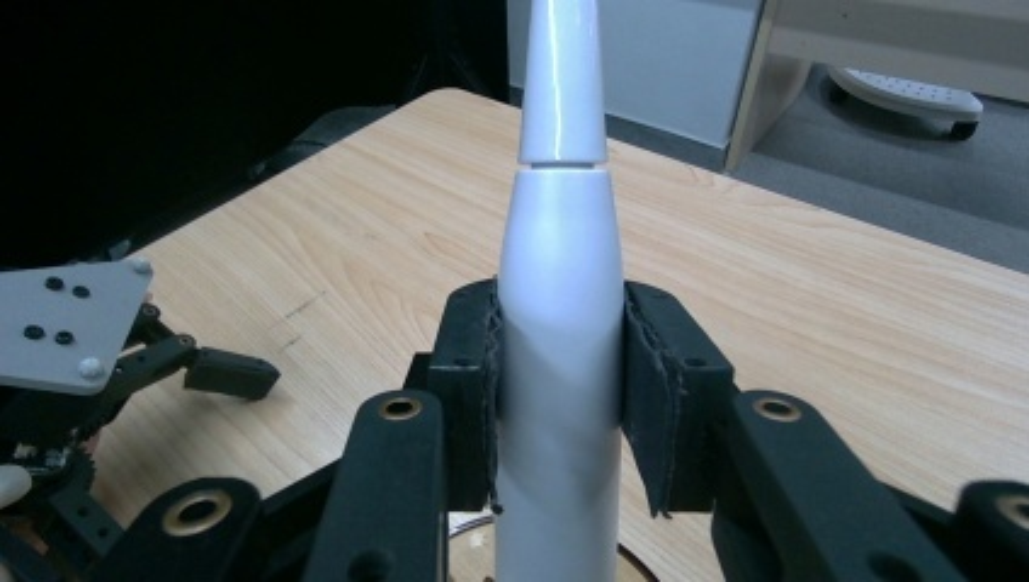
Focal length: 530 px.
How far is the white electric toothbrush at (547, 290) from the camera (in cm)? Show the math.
Real span ≈ 2.1 cm
Opposite edges: (499, 290), (623, 292)
Apparent span = √((623 − 499)² + (292 − 290)²) = 124 px
Distance = focal length × real span ÷ apparent span = 530 × 2.1 ÷ 124 = 9.0 cm
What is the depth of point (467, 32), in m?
1.44
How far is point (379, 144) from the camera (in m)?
0.46
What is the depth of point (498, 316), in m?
0.09
